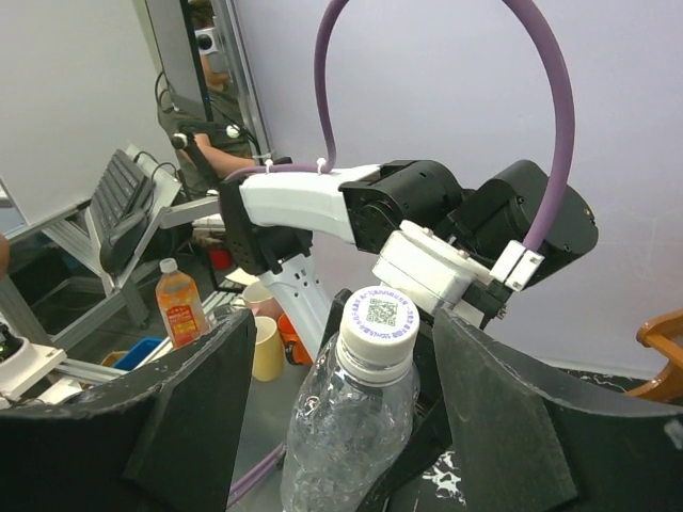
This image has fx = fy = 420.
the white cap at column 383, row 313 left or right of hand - Right.
